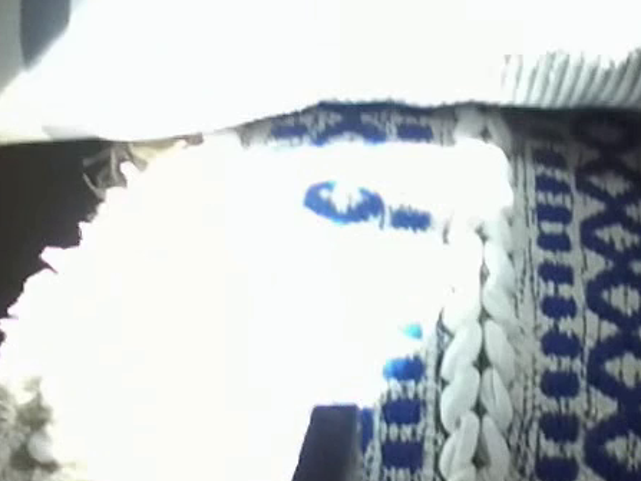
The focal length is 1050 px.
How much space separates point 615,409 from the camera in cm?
45.1

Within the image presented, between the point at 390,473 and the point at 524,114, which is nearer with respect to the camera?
the point at 390,473

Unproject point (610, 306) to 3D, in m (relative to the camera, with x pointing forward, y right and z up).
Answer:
(0.488, 0.138, -0.031)

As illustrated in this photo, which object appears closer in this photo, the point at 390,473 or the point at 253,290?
the point at 390,473

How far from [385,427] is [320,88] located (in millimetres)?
178

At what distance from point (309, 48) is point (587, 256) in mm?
168

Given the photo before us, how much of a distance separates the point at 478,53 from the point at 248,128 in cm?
13.1

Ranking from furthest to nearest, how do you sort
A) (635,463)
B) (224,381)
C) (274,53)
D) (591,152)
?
(591,152)
(274,53)
(224,381)
(635,463)

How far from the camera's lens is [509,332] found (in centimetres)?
47.5

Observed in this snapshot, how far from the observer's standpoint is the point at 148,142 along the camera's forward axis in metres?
0.576

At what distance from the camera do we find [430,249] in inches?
20.00

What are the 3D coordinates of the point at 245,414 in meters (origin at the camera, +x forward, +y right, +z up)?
(0.464, -0.032, -0.077)

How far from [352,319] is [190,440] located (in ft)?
0.297

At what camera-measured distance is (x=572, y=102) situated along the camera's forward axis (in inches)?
20.71

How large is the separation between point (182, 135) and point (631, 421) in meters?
0.275

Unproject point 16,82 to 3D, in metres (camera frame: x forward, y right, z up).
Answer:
(0.523, -0.141, 0.073)

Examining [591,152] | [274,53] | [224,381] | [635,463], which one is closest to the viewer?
[635,463]

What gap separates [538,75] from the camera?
510mm

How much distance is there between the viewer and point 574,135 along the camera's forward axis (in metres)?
0.576

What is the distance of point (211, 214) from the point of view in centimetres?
53.2

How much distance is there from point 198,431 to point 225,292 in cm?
7.2

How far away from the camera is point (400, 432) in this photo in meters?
0.453

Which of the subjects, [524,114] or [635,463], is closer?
[635,463]
